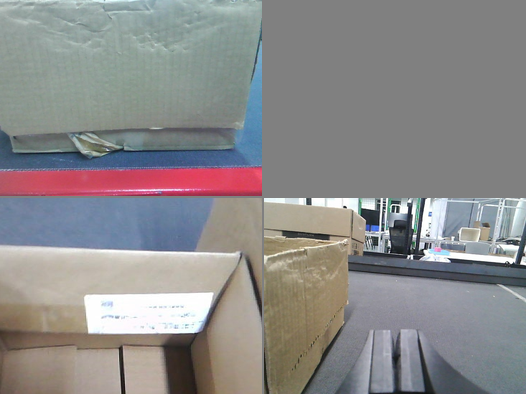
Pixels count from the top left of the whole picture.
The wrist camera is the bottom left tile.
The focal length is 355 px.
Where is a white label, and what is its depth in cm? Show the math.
Position in the image: (148, 314)
Opposite edges: (86, 315), (209, 313)
Span in pixels = sqrt((209 - 86)^2 + (315 - 313)^2) = 123 px
True span: about 10.2 cm
Depth = focal length * true span / span in pixels = 355 * 10.2 / 123 = 29.4 cm
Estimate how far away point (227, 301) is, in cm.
27.2
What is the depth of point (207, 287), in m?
0.27
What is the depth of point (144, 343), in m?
0.34
